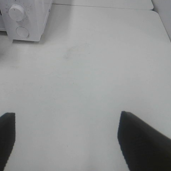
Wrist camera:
Would you need to slide right to line up with the microwave seen at (28, 18)? Write 1 for yes and 0 for no. -> 0
How much farther forward along the tool axis is the microwave seen at (28, 18) than the fingertips? In cm, please. -> ~38.5cm
Determine the vertical component, in the gripper camera image, of the microwave seen at (28, 18)'s offset from the gripper's pointing line. In cm, please. -> Up: 5.5cm
